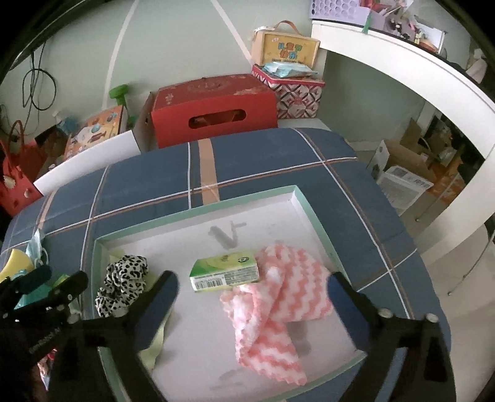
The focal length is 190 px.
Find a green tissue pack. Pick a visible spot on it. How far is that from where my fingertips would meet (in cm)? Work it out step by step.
Where the fingertips would meet: at (252, 270), depth ≈ 12.9 cm
Green tissue pack: at (224, 272), depth ≈ 16.6 cm
Ahead = object depth − fingertip depth = 16.6 − 12.9 = 3.7 cm
Right of the fingertips ≈ -2.4 cm
Down from the fingertips ≈ 1.3 cm
Straight-line distance = √(ahead² + right² + down²) = √(3.7² + (-2.4)² + 1.3²) = 4.6 cm
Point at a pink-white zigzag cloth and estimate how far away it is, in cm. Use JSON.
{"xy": [278, 306], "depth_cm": 15.9}
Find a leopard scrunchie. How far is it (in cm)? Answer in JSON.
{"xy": [122, 283], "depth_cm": 15.9}
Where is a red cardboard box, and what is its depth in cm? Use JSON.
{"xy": [213, 108], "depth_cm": 41.7}
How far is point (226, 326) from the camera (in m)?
0.180
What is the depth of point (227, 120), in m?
0.447
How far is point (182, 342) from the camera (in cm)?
16.7
